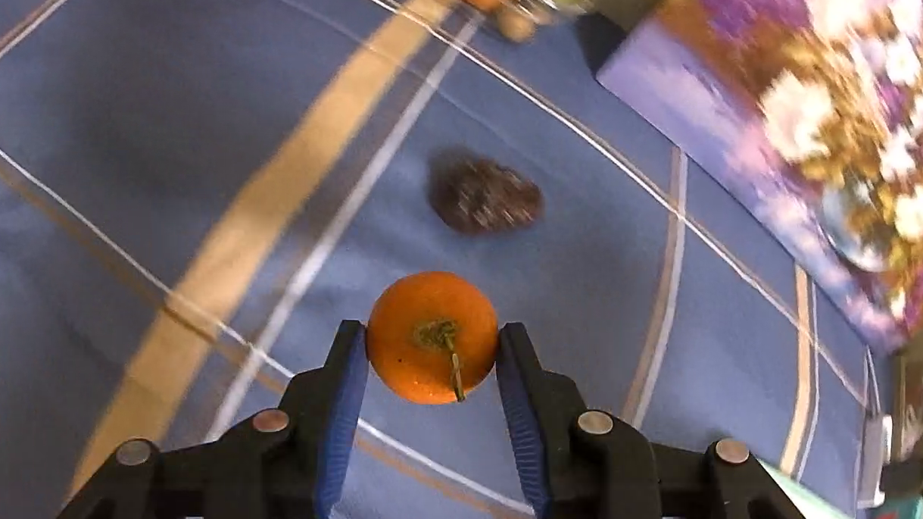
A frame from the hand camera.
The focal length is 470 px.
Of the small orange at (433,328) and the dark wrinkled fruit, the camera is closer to the small orange.
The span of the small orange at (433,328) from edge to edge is 3.2 cm.
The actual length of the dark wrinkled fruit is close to 5.7 cm.
